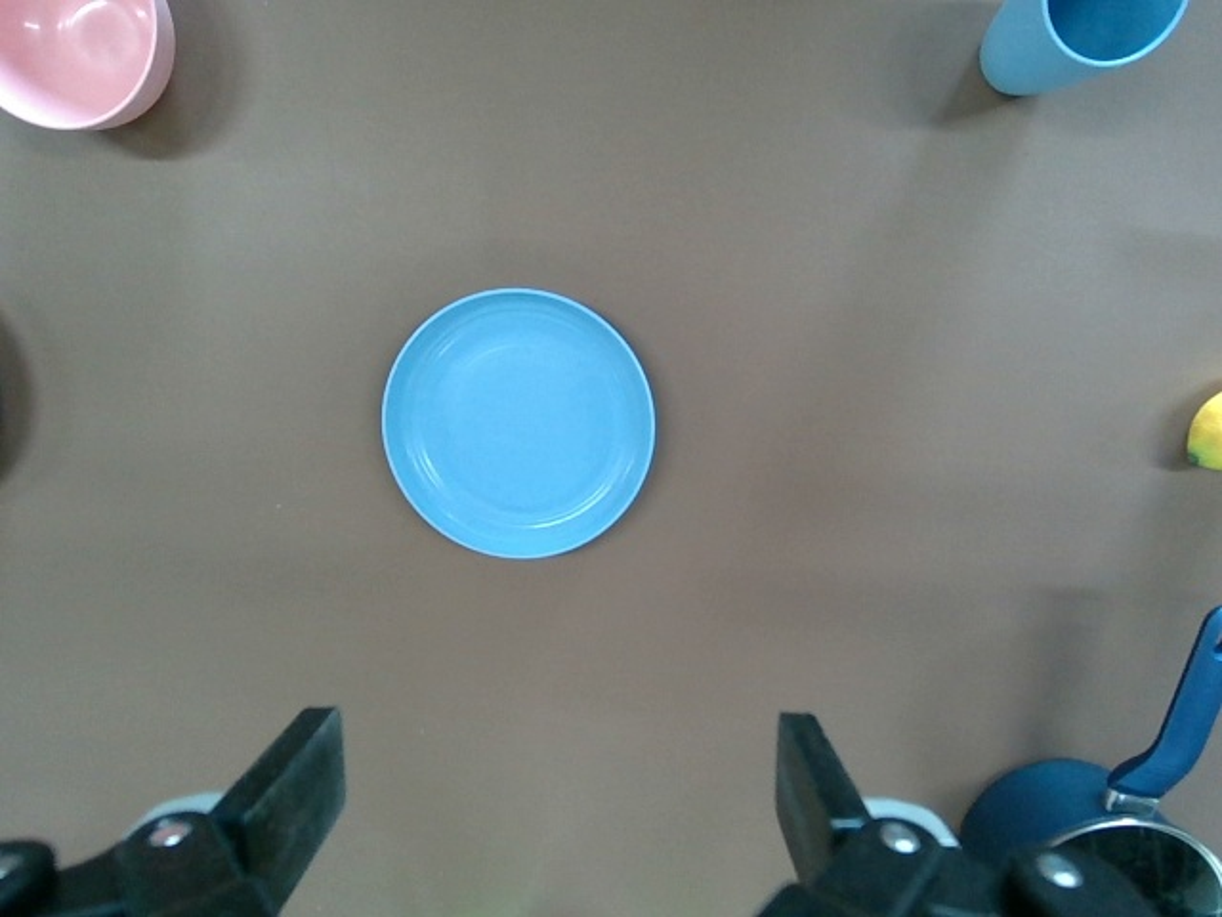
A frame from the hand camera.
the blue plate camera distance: 0.558 m
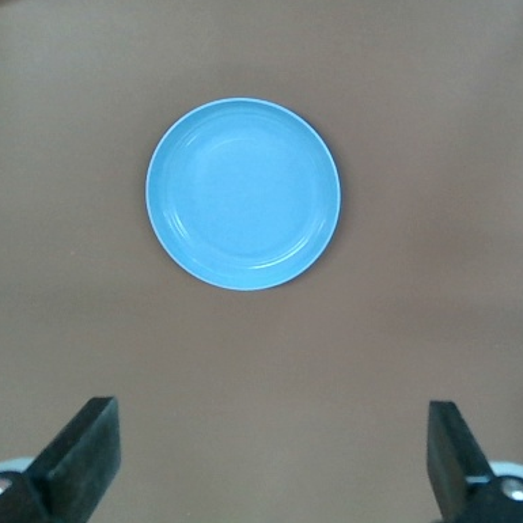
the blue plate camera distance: 0.556 m
